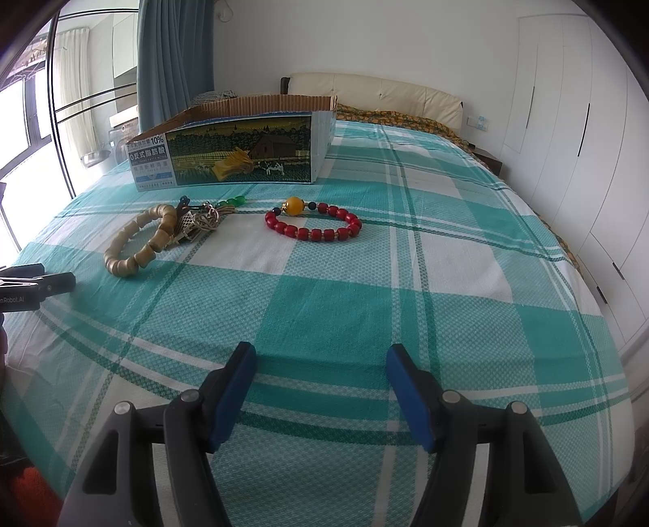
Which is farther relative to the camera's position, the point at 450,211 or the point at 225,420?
the point at 450,211

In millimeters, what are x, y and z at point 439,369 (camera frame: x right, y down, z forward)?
(63, 47, 115)

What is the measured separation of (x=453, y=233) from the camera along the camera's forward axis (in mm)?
207

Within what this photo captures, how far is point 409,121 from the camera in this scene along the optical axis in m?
1.717

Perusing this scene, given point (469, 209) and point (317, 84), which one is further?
point (317, 84)

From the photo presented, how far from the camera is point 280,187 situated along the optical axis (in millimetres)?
264

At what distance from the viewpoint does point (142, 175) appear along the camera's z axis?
265 millimetres

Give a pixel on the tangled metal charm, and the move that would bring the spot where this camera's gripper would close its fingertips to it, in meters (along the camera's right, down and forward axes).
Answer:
(195, 223), offset (-0.103, -0.083, 0.054)

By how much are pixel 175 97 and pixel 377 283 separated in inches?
81.70

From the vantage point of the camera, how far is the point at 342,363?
119 mm

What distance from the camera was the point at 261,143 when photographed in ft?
0.771

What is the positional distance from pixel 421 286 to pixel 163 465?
182 millimetres

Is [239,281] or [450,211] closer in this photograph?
[239,281]

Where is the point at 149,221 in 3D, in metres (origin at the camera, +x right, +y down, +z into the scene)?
(-0.172, -0.060, 0.205)

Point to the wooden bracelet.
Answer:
(138,239)

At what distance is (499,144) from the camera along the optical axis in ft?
6.167

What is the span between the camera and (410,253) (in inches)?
7.19

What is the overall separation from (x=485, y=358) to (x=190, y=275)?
200 millimetres

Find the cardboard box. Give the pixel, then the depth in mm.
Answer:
(243, 150), 242 mm

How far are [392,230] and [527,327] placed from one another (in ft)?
0.449
